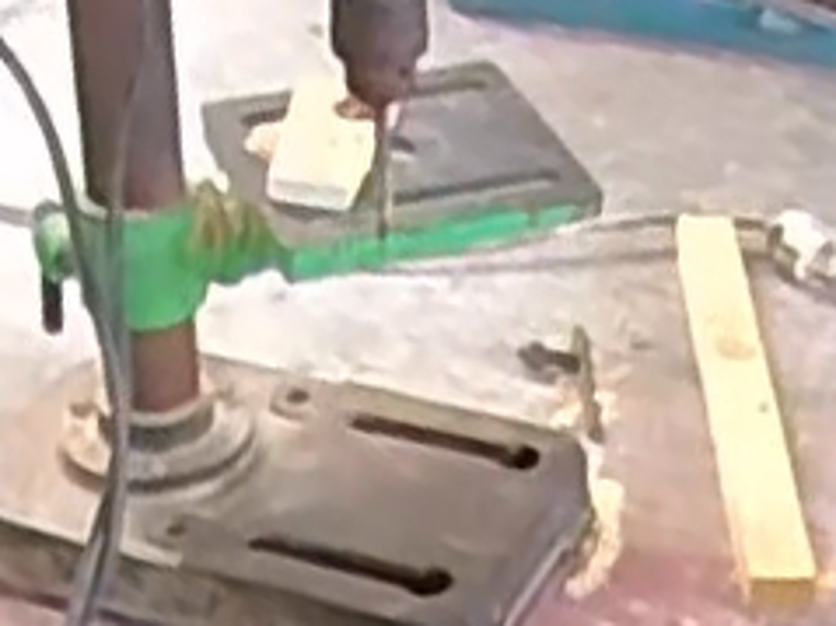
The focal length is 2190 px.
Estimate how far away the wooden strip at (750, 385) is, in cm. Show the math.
Endpoints: (704, 214), (782, 602)
Physical span ≈ 21.7 cm
Span in pixels = √((782 − 704)² + (602 − 214)²) = 396 px
Depth = focal length × physical span / span in pixels = 2190 × 21.7 / 396 = 120.0 cm
